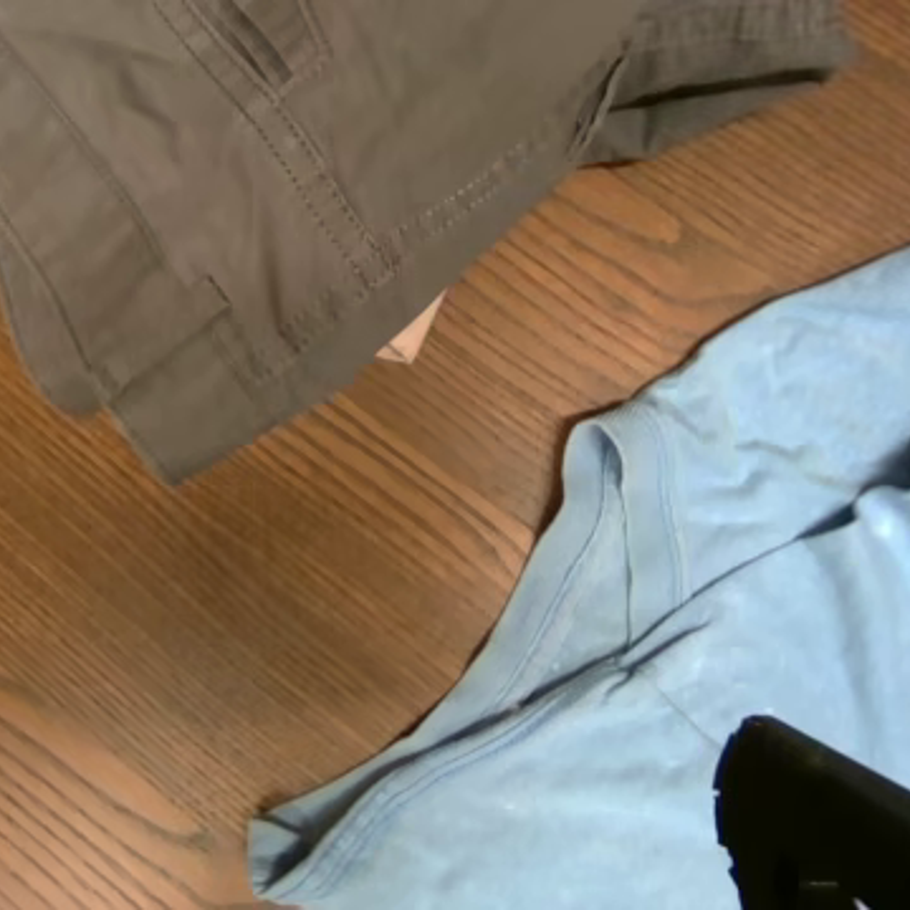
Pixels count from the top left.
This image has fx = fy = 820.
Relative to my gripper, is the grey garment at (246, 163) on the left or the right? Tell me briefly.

Should be left.

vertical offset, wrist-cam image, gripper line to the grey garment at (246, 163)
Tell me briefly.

4.4cm up in the tool frame.

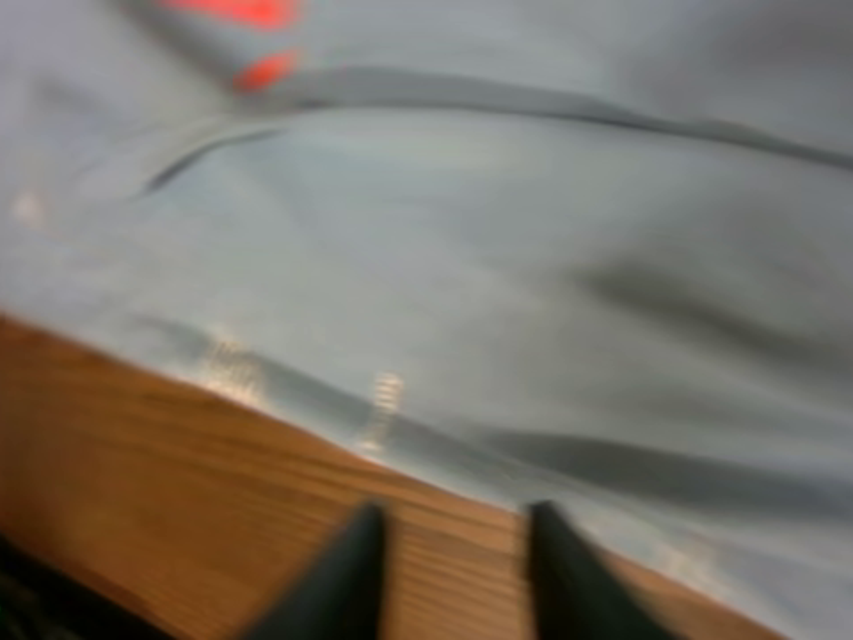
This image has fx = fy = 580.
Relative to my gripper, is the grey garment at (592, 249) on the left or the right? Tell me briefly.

Should be right.

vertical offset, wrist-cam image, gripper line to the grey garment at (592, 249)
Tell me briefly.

1.4cm up in the tool frame.

